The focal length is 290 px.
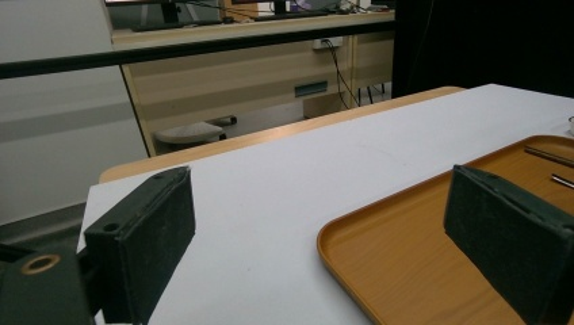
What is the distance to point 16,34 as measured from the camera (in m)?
1.023

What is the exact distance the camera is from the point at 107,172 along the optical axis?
44.3 cm

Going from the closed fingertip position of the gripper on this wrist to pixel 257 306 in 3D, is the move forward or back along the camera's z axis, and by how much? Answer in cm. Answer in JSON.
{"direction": "forward", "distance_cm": 9.1}

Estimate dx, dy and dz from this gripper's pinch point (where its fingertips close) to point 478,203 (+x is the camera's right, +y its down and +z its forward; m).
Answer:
(0.040, 0.003, -0.038)

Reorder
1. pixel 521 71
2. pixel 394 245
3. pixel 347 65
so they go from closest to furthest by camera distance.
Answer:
pixel 394 245
pixel 521 71
pixel 347 65

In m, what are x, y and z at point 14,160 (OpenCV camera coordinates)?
(-1.055, -0.008, 1.125)

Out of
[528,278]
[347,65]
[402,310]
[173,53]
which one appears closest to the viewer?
[528,278]

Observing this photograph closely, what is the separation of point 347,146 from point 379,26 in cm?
106.1

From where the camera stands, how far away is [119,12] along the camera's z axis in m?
1.601

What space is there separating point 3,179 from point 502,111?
5.300 ft

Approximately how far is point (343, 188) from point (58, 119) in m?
1.263

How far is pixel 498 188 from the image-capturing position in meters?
0.072

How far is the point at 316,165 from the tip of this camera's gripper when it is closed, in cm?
26.6

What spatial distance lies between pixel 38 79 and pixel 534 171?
1.428 meters

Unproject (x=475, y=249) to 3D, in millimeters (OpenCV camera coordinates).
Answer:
(50, 23, 78)

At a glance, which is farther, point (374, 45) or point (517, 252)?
point (374, 45)

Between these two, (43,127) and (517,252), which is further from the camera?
(43,127)

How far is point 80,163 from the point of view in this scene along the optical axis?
122.6cm

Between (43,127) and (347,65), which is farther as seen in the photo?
(347,65)

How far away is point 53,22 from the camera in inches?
41.30

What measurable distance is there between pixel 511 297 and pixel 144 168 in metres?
0.456

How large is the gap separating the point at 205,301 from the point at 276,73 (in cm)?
137.1

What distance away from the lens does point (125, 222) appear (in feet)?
0.212

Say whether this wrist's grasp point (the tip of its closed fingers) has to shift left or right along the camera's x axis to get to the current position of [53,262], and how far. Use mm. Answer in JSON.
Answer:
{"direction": "left", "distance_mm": 56}

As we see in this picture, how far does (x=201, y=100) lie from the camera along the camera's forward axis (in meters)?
1.373

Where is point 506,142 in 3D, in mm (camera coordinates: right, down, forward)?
(301, -27, 401)

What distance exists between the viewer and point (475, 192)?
3.03 inches
